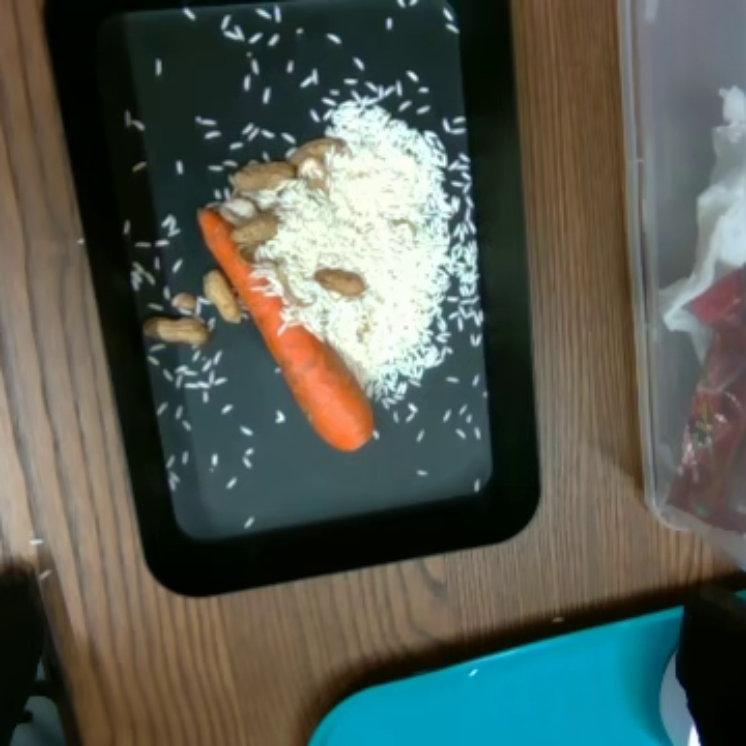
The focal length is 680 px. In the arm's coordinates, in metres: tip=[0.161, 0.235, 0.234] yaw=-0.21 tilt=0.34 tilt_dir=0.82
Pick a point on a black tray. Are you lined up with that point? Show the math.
Black tray: pixel (326, 510)
Going straight down, the gripper lands at: (272, 364)
Offset right in the picture ≈ 0.026 m
Offset up in the picture ≈ -0.076 m
Picture right, in the arm's axes = (cos(yaw), sin(yaw)) = (cos(-0.21), sin(-0.21)) = (0.978, -0.208)
Picture up, in the arm's axes = (-sin(yaw), cos(yaw)) = (0.208, 0.978)
Move = offset right × picture right + offset up × picture up = 0.026 × (0.978, -0.208) + (-0.076) × (0.208, 0.978) = (0.010, -0.080) m
Goal = tip + move = (0.161, 0.235) + (0.010, -0.080) = (0.171, 0.155) m
Distance to move = √(0.010² + (-0.080)²) = 0.081 m
Lined up (within 0.02 m)? 0.081 ≥ 0.02, so no
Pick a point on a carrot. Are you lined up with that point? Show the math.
Carrot: pixel (330, 396)
Going straight down, the gripper lands at: (272, 364)
Offset right in the picture ≈ 0.026 m
Offset up in the picture ≈ -0.012 m
Picture right, in the arm's axes = (cos(yaw), sin(yaw)) = (cos(-0.21), sin(-0.21)) = (0.978, -0.208)
Picture up, in the arm's axes = (-sin(yaw), cos(yaw)) = (0.208, 0.978)
Move = offset right × picture right + offset up × picture up = 0.026 × (0.978, -0.208) + (-0.012) × (0.208, 0.978) = (0.023, -0.017) m
Goal = tip + move = (0.161, 0.235) + (0.023, -0.017) = (0.184, 0.218) m
Distance to move = √(0.023² + (-0.017)²) = 0.029 m
Lined up (within 0.02 m)? 0.029 ≥ 0.02, so no
